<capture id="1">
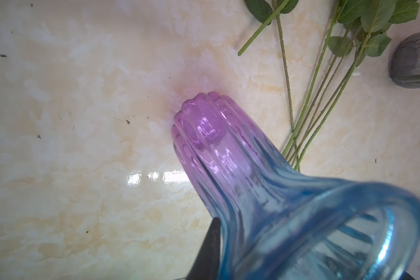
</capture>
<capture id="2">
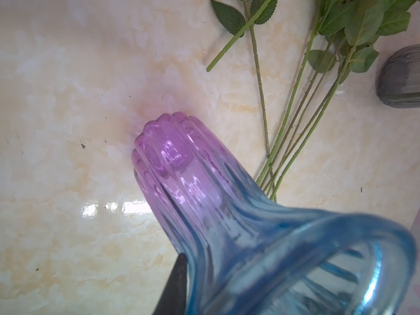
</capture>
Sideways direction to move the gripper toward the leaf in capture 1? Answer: Right
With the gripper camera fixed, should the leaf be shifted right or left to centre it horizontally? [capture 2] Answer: Left
